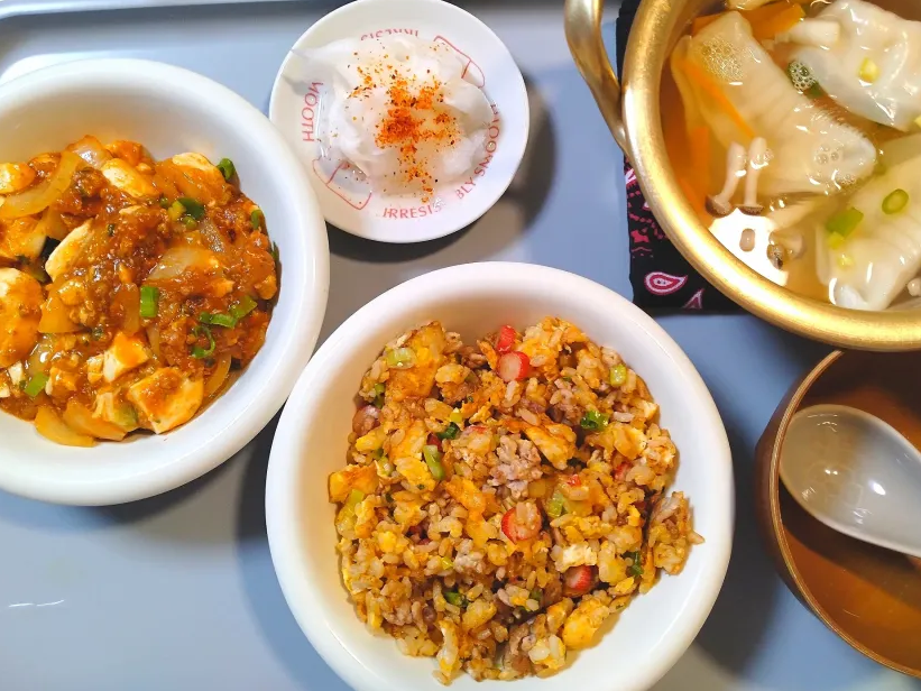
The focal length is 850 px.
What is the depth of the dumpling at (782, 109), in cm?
33.9
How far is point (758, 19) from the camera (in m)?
0.340
